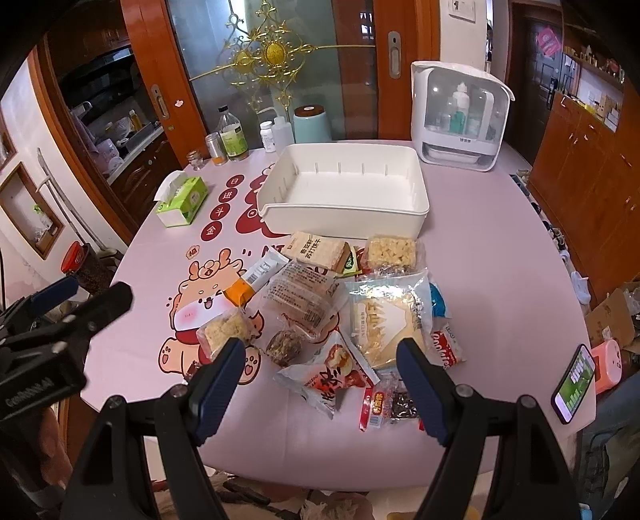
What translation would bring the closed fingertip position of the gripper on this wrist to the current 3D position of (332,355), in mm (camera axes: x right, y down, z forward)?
(13, 62, 159)

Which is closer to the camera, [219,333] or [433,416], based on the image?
[433,416]

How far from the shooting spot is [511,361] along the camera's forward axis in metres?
0.289

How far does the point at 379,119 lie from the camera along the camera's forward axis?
0.664 meters

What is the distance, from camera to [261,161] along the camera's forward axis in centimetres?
69.0

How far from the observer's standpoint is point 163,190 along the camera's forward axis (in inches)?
19.48

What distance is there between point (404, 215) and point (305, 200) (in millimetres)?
252

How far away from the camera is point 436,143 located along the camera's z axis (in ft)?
1.709

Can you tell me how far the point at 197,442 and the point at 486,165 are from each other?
807 mm

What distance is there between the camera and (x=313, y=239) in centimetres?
44.4

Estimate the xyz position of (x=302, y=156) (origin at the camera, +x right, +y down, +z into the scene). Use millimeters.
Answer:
(-46, -302, 568)

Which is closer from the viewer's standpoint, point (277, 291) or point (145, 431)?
point (145, 431)

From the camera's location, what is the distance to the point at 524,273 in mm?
372

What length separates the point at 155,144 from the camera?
50.79 inches

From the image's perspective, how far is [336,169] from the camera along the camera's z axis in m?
0.584

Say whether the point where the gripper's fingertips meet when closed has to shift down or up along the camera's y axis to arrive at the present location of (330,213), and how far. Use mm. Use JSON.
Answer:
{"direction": "up", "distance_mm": 143}

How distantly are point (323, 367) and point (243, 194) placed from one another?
499 mm

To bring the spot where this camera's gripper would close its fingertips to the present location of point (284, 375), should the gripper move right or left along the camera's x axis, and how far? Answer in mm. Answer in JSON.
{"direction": "left", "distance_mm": 46}

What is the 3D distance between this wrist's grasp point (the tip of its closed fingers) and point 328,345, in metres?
0.183

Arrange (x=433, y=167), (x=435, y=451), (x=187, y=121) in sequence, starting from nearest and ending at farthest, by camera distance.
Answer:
(x=435, y=451) → (x=433, y=167) → (x=187, y=121)

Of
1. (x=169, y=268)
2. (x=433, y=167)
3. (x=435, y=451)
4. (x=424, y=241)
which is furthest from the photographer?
(x=433, y=167)

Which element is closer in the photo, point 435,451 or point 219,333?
point 435,451

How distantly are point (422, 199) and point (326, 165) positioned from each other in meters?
0.281

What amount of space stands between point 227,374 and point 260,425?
26.6 centimetres

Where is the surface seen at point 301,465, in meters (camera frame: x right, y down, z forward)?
(-0.026, 0.256, 0.256)

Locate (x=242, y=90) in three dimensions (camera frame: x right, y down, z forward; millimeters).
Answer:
(-258, -607, 601)

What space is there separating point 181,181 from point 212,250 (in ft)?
0.818
